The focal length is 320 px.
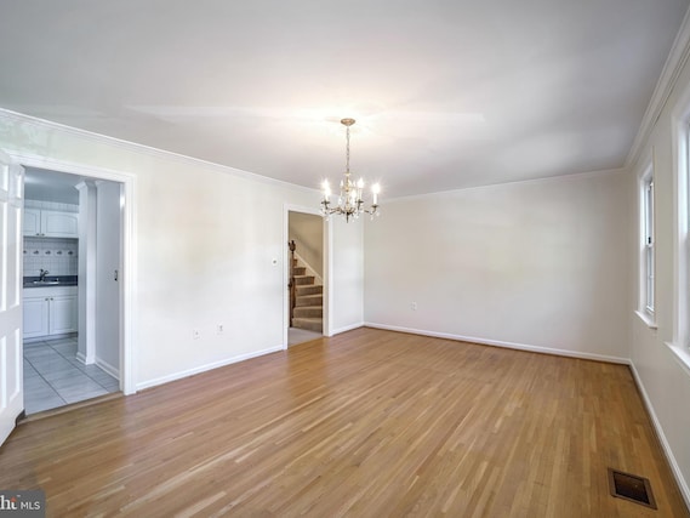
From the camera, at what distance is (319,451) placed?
2336 mm

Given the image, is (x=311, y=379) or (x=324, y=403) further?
(x=311, y=379)

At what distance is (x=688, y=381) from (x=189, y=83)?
3.58 m

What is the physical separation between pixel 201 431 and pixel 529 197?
199 inches

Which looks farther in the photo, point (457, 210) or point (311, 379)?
point (457, 210)

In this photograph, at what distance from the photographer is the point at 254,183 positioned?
4.59 meters

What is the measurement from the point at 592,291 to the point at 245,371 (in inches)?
186

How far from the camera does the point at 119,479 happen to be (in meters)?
2.06

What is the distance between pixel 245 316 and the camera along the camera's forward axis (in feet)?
14.8

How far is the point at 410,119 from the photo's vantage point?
2.73 m

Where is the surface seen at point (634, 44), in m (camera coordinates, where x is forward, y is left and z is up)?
(1.77, -1.61, 1.19)

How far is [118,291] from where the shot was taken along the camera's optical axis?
3833 mm

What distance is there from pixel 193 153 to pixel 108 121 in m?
0.91

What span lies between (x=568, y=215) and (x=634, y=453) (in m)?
3.21

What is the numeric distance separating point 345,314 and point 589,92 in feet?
15.8

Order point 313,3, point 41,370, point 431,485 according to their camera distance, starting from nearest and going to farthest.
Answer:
point 313,3, point 431,485, point 41,370

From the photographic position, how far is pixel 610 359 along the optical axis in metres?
4.23

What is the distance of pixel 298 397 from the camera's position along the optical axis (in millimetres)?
3258

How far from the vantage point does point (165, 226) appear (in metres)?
3.66

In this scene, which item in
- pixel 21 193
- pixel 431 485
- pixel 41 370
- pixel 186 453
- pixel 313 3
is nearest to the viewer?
pixel 313 3

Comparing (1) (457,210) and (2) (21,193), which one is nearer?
(2) (21,193)

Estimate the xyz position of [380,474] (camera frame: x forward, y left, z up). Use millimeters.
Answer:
(2082, -229, -1391)

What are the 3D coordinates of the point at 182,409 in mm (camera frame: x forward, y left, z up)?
(3033, 1507, -1400)
